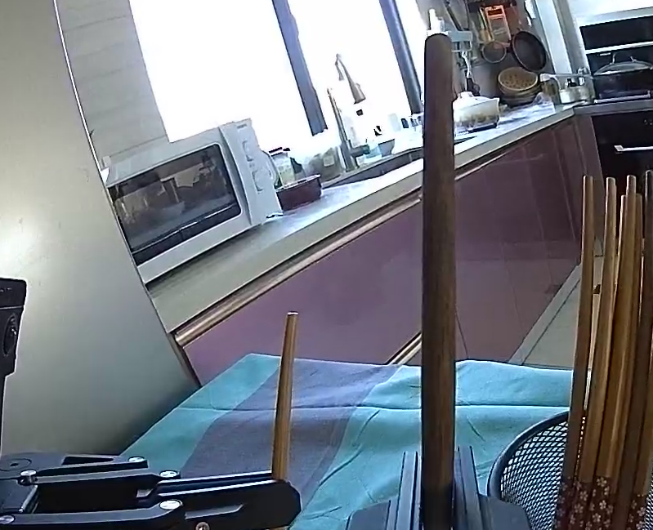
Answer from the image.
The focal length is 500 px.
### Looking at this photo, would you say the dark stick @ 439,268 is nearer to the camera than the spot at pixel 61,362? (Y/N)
Y.

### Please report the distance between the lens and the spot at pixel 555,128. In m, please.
Estimated at 2.055m.

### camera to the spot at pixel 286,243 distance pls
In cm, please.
It's about 95.3cm away.

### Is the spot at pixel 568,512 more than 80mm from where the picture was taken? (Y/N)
Y.

